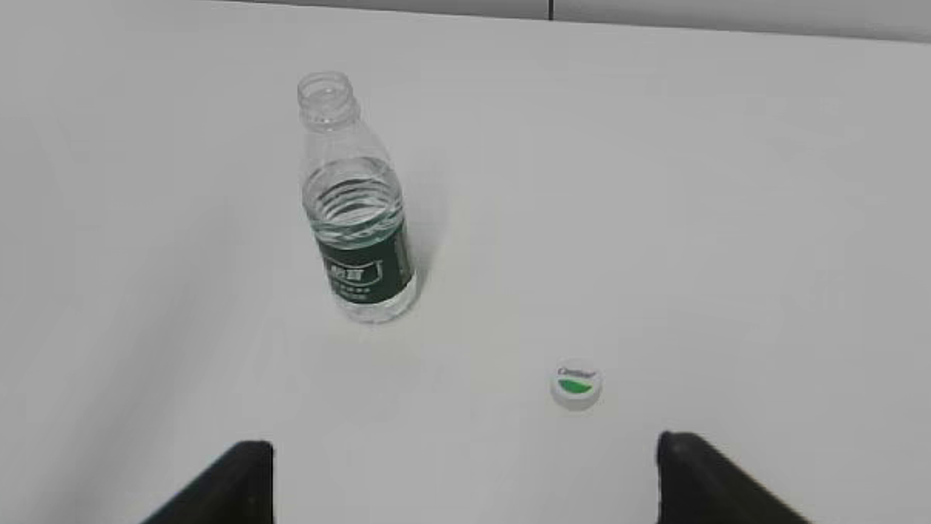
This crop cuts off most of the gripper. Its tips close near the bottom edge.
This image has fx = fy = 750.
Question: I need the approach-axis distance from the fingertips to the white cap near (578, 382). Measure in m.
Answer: Looks like 0.32 meters.

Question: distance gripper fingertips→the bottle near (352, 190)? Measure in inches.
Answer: Around 14 inches to the bottle near (352, 190).

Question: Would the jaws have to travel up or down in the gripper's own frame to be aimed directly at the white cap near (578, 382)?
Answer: Shift down.

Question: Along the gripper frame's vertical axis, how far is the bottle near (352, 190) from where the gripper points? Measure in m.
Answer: Move 0.03 meters down.

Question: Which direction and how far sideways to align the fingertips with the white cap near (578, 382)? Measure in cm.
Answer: It comes to 8 centimeters to the right.

